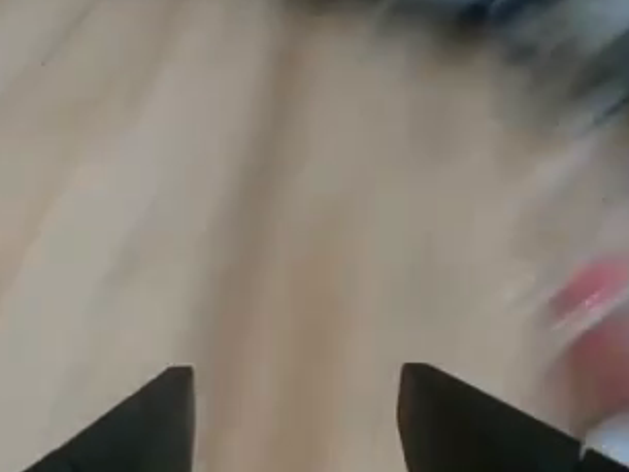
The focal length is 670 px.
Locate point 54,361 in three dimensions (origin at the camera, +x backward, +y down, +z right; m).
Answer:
(-0.290, 0.057, -0.118)

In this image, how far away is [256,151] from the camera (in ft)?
1.421

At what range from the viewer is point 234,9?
0.537m

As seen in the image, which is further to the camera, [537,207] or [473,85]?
[473,85]

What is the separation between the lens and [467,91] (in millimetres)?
572

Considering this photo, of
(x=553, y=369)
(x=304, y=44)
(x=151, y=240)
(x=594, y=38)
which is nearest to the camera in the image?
(x=151, y=240)

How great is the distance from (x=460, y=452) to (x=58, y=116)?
367mm

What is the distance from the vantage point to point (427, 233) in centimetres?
43.8

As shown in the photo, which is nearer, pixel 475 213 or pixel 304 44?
pixel 475 213

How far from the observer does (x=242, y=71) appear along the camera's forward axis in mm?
486

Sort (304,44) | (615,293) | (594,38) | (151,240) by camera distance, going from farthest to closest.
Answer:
(594,38)
(304,44)
(615,293)
(151,240)

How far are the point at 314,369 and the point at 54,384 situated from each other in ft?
0.419

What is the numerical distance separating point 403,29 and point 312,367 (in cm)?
37.2

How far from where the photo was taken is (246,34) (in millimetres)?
519

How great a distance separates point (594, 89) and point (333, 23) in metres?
0.258

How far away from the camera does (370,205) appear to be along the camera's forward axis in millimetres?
437

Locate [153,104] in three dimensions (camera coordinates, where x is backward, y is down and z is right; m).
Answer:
(-0.429, -0.085, -0.105)

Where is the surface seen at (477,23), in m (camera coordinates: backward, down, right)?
(-0.664, -0.200, 0.151)

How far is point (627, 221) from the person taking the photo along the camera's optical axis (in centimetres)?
52.6

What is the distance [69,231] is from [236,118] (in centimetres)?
15.2

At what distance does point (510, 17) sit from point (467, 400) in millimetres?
667

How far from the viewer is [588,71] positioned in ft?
2.161

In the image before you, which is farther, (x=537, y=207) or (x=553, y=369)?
(x=537, y=207)
